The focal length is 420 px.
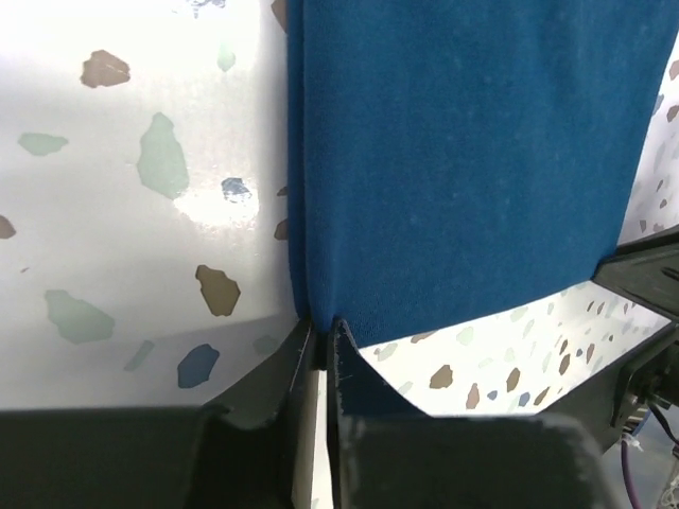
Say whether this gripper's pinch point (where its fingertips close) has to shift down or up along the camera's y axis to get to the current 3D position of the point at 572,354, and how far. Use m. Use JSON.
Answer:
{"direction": "down", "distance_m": 0.049}

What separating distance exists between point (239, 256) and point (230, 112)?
1.64 inches

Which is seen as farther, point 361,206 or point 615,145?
point 615,145

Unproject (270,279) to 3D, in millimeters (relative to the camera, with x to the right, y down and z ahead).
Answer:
(-25, 7, 136)

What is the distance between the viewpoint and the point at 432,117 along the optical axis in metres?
0.15

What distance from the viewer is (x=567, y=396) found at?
33.1 centimetres

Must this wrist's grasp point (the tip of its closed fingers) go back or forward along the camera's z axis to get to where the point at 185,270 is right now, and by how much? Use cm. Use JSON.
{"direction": "back", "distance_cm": 3.0}

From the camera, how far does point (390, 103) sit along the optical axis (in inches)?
5.40

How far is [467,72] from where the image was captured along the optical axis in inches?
5.96

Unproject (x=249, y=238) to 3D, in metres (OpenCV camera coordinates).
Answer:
(-0.030, -0.006, 0.127)

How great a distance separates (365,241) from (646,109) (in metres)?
0.20

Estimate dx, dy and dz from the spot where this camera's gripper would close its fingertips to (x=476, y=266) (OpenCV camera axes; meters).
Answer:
(0.069, -0.020, 0.043)

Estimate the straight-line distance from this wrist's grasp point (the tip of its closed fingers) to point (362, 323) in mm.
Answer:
19

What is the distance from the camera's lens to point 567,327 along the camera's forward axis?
28.8 centimetres

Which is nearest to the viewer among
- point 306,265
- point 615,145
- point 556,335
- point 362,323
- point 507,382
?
point 306,265

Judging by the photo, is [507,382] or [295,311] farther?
[507,382]

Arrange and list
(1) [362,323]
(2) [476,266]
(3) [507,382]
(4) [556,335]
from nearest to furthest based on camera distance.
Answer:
(1) [362,323]
(2) [476,266]
(3) [507,382]
(4) [556,335]

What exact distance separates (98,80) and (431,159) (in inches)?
4.26

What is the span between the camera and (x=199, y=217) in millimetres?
116

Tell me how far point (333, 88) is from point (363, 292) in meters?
0.07

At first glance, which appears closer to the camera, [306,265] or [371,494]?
[371,494]

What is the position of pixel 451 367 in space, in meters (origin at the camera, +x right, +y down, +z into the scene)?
(0.055, 0.058, 0.218)

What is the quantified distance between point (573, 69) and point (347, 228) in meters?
0.13

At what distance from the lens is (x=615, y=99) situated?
215 mm

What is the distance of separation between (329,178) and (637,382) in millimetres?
420

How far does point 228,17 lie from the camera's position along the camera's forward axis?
10.4 cm

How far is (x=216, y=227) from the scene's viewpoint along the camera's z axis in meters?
0.12
